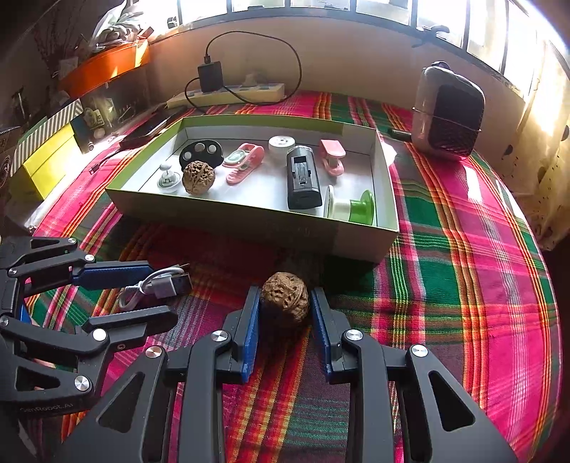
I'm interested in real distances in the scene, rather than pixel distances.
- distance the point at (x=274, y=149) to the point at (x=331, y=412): 217 millimetres.
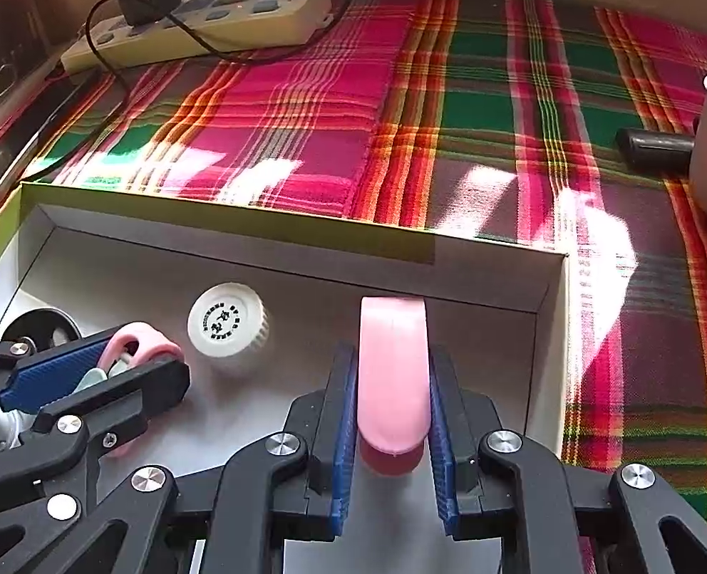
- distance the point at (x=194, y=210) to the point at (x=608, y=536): 148 millimetres.
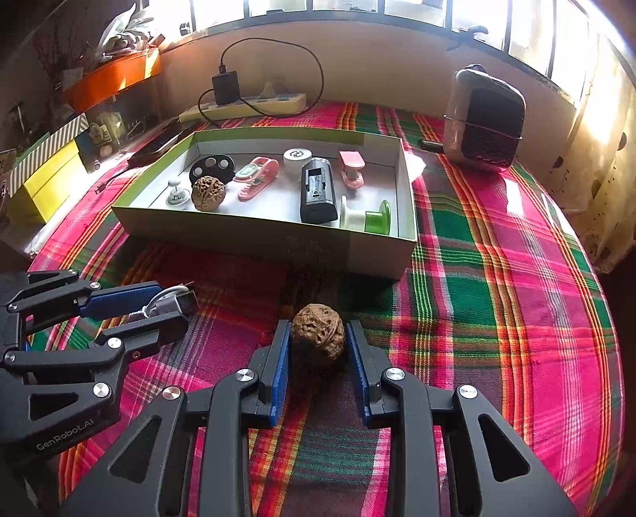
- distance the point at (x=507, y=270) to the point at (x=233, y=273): 207 millimetres.
